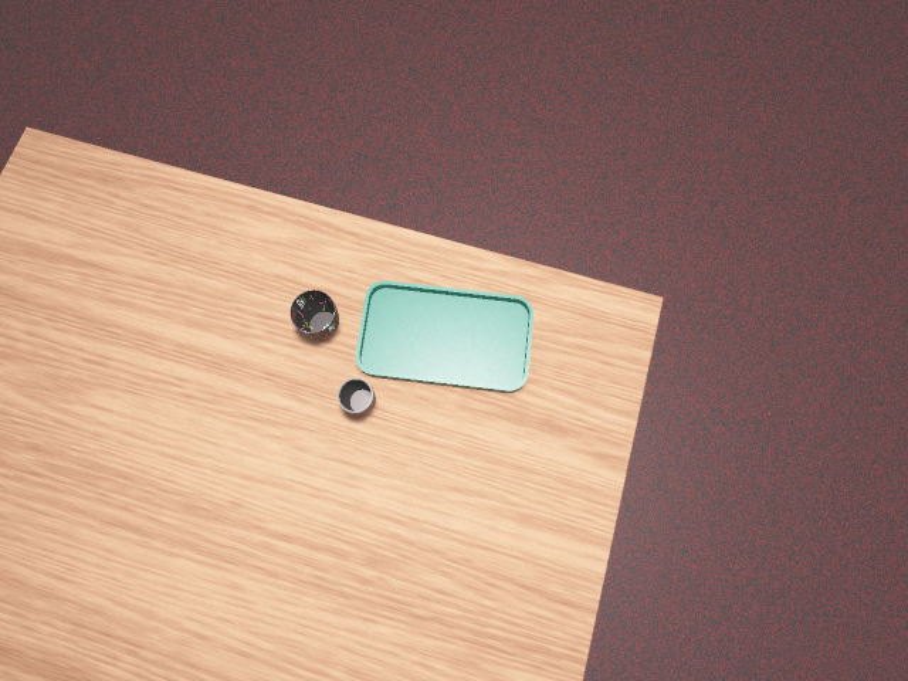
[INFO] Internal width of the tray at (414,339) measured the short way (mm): 167
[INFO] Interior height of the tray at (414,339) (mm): 22
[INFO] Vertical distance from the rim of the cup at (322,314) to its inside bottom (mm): 86
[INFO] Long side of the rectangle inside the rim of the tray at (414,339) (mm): 302
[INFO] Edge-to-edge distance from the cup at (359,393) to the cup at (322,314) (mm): 96
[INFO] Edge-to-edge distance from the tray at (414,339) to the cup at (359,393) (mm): 20
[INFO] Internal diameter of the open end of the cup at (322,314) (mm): 77
